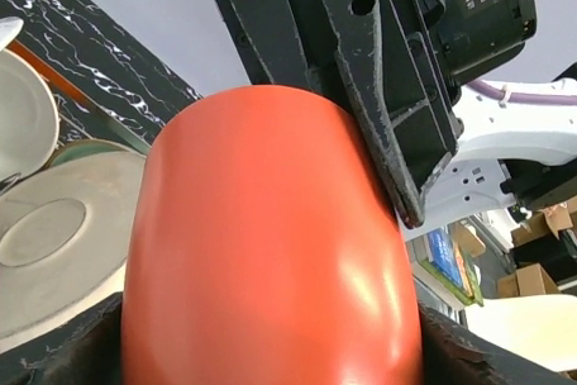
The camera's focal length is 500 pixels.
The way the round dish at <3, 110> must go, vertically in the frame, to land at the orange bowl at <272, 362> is down.
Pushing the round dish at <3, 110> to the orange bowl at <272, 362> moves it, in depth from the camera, closer
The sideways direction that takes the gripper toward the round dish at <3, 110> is left.
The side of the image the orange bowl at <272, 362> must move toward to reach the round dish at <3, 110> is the left.
